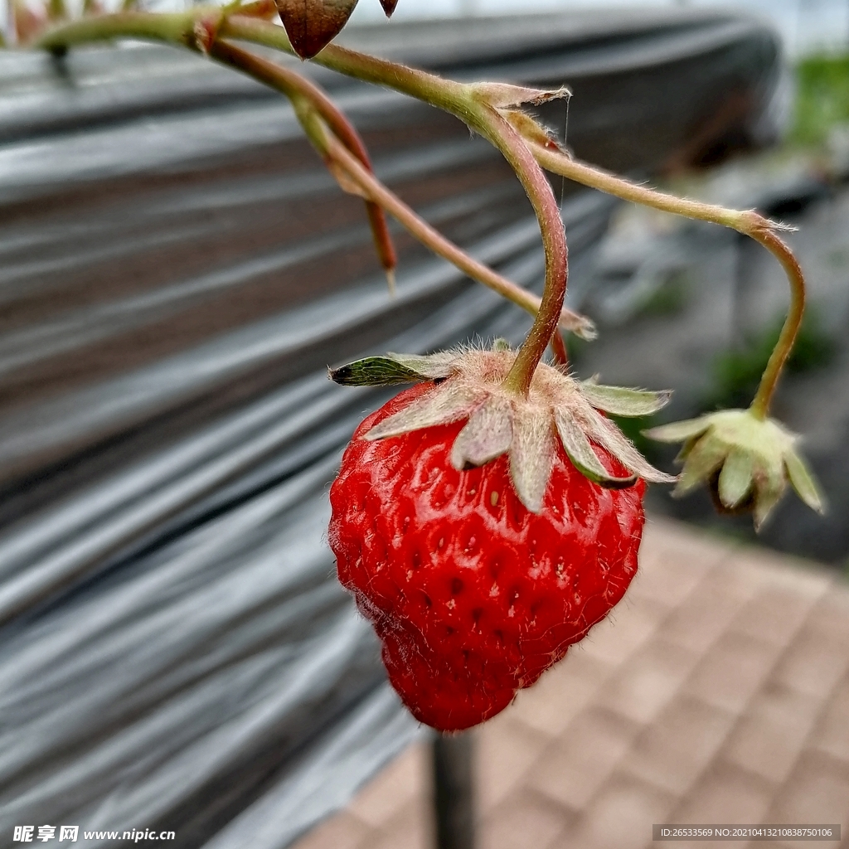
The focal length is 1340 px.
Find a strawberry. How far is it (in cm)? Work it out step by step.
Position in the image: (479, 542)
Edge pixels: (466, 354), (487, 718)
Size in the image = sqrt((487 - 466)^2 + (718 - 354)^2) = 365 px
Real size: about 3.7 cm
Depth = focal length * real size / size in the image = 1340 * 3.7 / 365 = 13.6 cm
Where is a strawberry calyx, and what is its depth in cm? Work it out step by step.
Position in the image: (514, 414)
Edge pixels: (330, 371), (674, 478)
Size in the image = sqrt((674 - 330)^2 + (478 - 371)^2) = 360 px
Real size: about 3.5 cm
Depth = focal length * real size / size in the image = 1340 * 3.5 / 360 = 13.0 cm
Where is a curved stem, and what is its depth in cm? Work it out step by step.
Position in the image: (550, 246)
Edge pixels: (497, 111), (530, 389)
Size in the image = sqrt((530 - 497)^2 + (389 - 111)^2) = 280 px
Real size: about 2.4 cm
Depth = focal length * real size / size in the image = 1340 * 2.4 / 280 = 11.5 cm
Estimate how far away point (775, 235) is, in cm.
12.0
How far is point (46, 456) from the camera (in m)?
0.182
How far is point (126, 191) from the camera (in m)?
0.184
